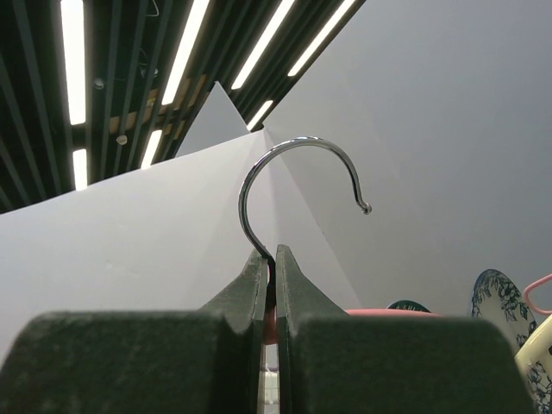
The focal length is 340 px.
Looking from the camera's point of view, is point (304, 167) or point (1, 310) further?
point (304, 167)

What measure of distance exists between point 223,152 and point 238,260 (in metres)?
0.37

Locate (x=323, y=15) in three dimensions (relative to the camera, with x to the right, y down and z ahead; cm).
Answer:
(42.1, -176.0, 303.6)

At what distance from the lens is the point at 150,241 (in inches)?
37.64

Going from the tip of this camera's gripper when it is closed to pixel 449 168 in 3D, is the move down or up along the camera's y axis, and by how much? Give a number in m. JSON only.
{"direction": "up", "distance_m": 0.119}

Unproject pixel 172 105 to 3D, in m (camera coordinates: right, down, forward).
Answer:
(-0.973, -0.982, 3.152)

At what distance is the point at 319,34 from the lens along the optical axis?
3.30 m

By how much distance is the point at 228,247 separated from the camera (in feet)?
3.44

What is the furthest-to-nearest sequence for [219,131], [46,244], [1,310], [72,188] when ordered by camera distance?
[72,188] > [219,131] > [46,244] > [1,310]

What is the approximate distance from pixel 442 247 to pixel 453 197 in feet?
0.47

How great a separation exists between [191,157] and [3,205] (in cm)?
328.2

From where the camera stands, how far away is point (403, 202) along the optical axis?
923mm

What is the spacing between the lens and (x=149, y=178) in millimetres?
1018

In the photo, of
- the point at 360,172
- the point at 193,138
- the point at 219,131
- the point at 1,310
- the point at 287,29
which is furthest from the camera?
the point at 287,29

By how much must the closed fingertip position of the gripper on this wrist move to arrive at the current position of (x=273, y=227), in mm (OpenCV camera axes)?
(-7, 36, 988)

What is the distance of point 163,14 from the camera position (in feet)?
6.66

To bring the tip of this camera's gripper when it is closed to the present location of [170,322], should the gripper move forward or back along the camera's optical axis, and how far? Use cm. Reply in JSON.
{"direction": "back", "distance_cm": 11.5}

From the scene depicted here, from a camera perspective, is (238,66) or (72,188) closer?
(238,66)

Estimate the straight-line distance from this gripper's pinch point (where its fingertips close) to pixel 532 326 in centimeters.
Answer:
53.5

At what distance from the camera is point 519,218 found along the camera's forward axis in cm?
71.7

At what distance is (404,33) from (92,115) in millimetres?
2609

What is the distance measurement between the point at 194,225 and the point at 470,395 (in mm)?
1031

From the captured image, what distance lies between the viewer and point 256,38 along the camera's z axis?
2808mm

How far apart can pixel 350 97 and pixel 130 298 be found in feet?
2.63

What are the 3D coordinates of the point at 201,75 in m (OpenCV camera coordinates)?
(-0.649, -1.171, 2.919)

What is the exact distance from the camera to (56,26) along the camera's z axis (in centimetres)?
175.0

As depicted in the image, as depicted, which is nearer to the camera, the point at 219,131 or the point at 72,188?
the point at 219,131
